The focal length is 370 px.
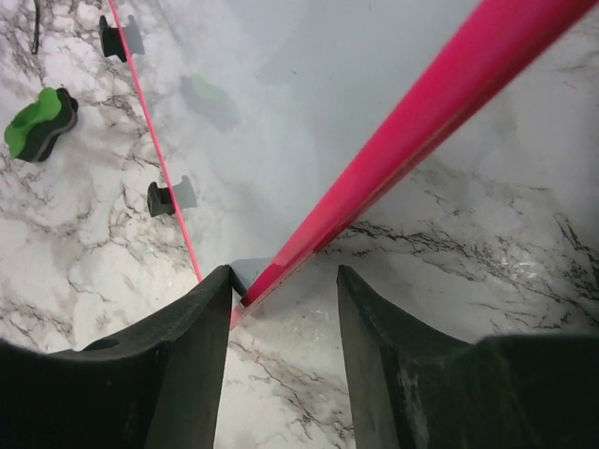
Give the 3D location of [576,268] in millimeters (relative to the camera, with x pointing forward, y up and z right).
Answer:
(183, -21, 138)

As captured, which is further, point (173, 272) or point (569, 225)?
point (173, 272)

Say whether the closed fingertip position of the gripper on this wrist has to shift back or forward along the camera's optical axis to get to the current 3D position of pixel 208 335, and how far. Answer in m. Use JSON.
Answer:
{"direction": "back", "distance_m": 0.045}

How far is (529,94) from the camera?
199mm

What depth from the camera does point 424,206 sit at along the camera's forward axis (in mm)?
214

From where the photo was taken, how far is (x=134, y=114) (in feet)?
1.016

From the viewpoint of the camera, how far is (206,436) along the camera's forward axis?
0.323 ft

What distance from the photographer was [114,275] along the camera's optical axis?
299mm

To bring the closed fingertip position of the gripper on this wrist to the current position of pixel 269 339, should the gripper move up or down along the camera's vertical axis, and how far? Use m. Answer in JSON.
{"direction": "down", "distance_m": 0.055}

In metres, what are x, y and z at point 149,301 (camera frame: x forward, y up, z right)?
(0.283, -0.058, -0.118)

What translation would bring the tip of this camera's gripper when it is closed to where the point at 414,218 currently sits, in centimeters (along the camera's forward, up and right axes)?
(6.6, 2.4, 7.2)

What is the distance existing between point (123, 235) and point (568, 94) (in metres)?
0.317

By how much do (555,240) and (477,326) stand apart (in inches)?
2.35

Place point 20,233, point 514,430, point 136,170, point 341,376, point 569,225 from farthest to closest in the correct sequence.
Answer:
point 20,233, point 136,170, point 341,376, point 569,225, point 514,430

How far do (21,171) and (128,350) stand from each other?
387 mm

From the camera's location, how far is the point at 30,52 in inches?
14.75

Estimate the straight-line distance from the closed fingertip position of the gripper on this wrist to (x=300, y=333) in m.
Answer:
0.098

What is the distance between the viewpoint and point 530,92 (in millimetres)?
199

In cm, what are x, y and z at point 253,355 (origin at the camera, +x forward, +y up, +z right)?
(24.5, -8.6, -3.3)

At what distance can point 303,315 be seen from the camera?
0.770ft

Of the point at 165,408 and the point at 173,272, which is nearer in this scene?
the point at 165,408

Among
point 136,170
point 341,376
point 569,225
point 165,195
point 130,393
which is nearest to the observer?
point 130,393

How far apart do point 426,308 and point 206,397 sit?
0.145 meters

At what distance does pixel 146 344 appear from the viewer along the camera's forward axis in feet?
0.244

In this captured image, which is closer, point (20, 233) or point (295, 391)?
point (295, 391)

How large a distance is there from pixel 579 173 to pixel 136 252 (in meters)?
0.299

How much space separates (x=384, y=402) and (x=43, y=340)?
0.361 metres
